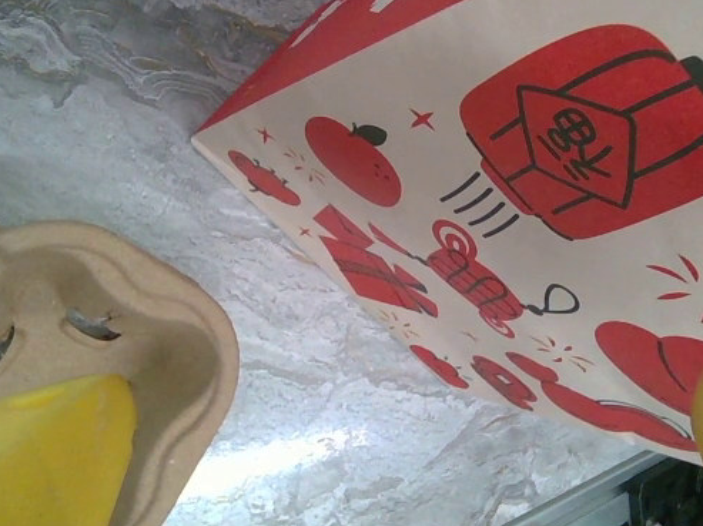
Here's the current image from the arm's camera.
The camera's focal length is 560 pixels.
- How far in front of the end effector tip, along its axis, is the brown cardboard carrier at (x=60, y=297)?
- 10.4 cm
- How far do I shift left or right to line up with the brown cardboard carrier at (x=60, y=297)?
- 13.4 cm to the left
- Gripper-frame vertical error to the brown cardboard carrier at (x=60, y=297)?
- 5.7 cm down
